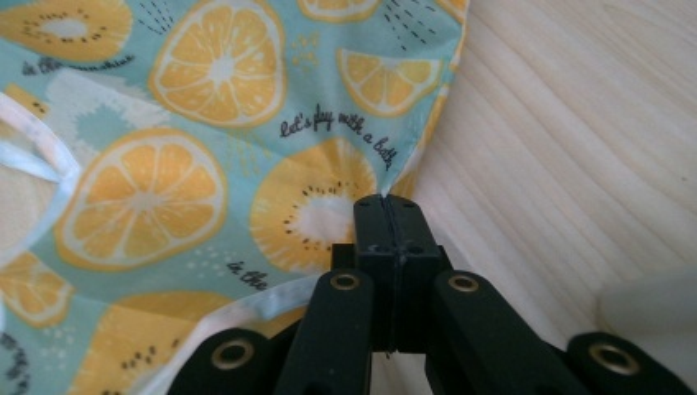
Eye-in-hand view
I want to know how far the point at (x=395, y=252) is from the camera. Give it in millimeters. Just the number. 76
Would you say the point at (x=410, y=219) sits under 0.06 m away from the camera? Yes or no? No.
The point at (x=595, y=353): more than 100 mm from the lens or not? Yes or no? No.
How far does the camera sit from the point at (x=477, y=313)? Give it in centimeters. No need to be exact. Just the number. 6
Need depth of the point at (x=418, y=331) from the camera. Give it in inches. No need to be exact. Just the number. 3
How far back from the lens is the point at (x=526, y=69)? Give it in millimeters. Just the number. 151
